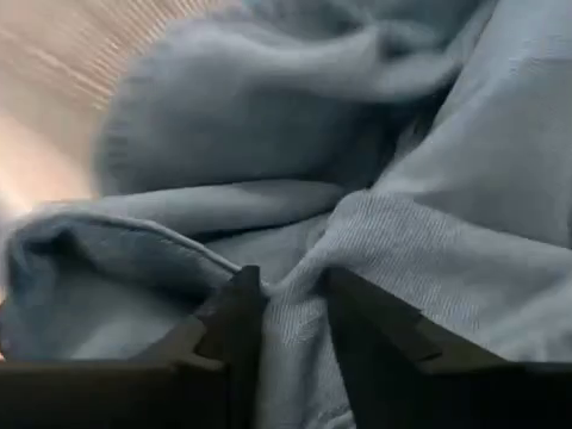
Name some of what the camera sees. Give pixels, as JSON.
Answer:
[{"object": "blue-grey cloth", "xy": [380, 142]}]

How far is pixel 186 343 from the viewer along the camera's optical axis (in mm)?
62

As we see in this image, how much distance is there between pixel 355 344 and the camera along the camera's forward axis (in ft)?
0.270

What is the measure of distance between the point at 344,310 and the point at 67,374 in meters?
0.065

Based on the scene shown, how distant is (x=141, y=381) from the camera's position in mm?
32

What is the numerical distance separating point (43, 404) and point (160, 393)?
0.034ft

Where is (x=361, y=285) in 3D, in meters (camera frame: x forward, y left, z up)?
(0.091, -0.017, -0.016)

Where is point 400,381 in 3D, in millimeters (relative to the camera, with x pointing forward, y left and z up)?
(64, -19, -28)

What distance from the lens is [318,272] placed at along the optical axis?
0.327 ft

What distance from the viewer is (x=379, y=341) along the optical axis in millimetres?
71

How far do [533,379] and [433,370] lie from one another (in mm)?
19

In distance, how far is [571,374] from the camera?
0.118 ft

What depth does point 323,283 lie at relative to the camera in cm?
10.5

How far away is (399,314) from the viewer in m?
0.075
